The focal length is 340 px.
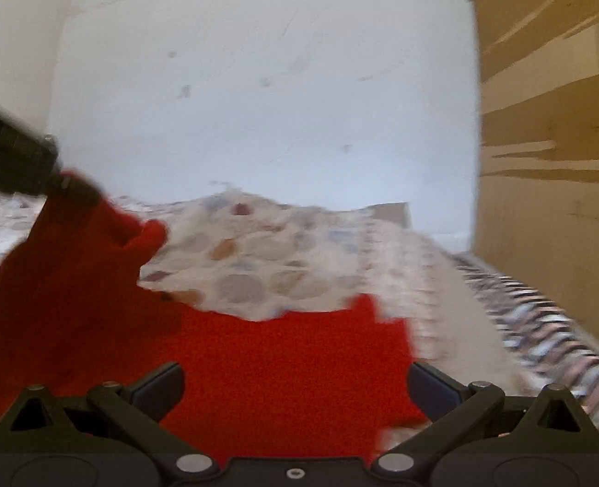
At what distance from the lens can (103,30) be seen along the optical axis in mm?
1514

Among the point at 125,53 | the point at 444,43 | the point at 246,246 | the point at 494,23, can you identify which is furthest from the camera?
the point at 125,53

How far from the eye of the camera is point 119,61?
1537mm

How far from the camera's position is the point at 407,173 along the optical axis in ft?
4.827

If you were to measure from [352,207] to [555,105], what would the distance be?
38.40 inches

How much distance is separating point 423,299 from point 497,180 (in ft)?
3.236

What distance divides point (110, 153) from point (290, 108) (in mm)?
988

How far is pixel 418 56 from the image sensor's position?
1371 millimetres

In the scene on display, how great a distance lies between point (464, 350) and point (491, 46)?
1404 millimetres

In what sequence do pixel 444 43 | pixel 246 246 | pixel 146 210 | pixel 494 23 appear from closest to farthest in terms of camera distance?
pixel 246 246 → pixel 146 210 → pixel 494 23 → pixel 444 43

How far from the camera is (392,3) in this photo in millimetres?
1334

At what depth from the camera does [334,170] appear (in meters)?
1.513

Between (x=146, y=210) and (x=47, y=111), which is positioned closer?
(x=146, y=210)

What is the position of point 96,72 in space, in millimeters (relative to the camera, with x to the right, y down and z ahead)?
(-1157, -1028, 1561)

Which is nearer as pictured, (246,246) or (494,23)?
(246,246)

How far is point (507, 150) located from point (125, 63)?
189.6 cm

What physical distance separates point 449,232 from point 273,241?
3.626 feet

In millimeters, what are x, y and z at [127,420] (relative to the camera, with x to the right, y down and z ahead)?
(-39, 39, 63)

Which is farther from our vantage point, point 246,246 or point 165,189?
point 165,189

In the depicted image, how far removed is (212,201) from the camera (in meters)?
0.777

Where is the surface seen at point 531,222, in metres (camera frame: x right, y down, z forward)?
(0.743, -0.087, 0.923)

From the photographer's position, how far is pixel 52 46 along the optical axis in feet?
4.907

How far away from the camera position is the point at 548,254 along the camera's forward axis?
81.0 centimetres
